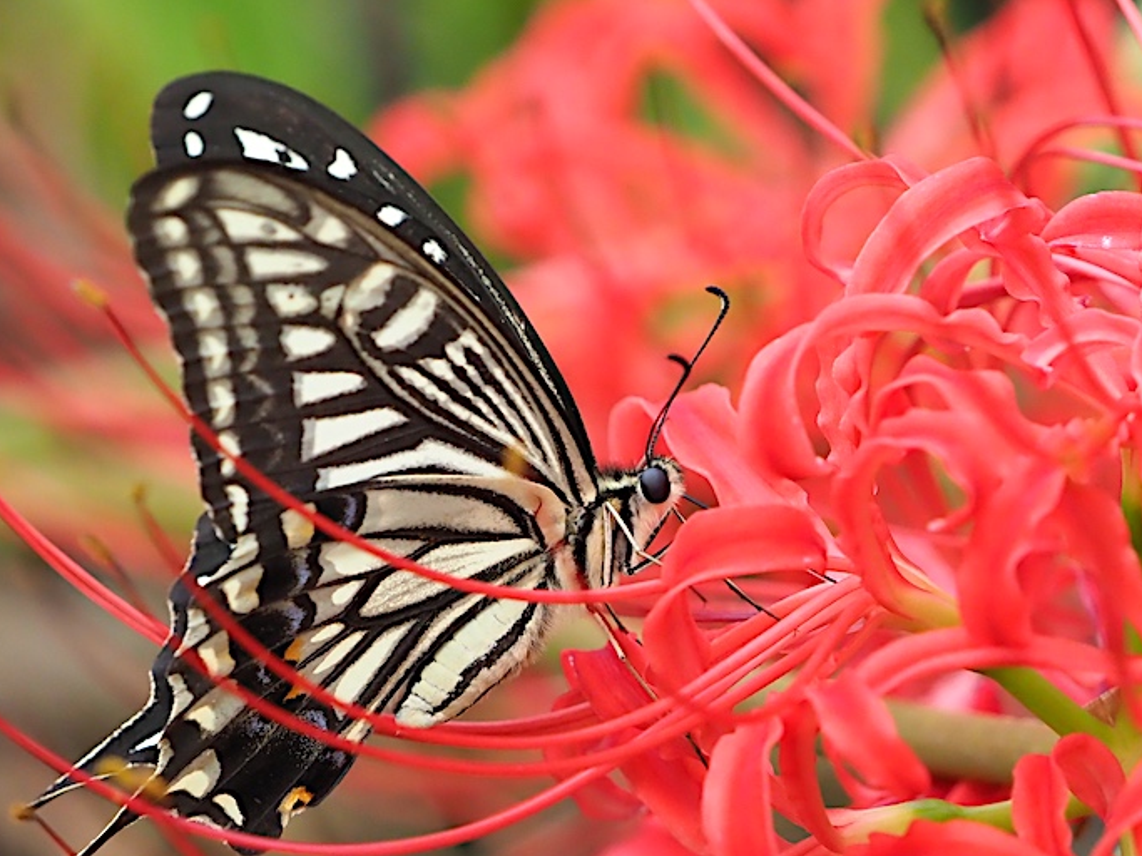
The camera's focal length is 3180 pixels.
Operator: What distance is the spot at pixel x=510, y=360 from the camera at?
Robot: 27.7 cm
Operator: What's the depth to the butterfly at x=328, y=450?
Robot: 28.2 cm
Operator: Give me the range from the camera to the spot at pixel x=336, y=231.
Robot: 27.8 cm
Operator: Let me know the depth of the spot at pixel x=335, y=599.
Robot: 27.8 cm
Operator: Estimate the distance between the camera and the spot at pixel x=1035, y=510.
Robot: 21.2 cm
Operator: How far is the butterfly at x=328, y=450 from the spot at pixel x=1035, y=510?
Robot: 8.6 cm
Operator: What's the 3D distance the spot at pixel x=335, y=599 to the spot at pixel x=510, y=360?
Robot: 2.6 cm
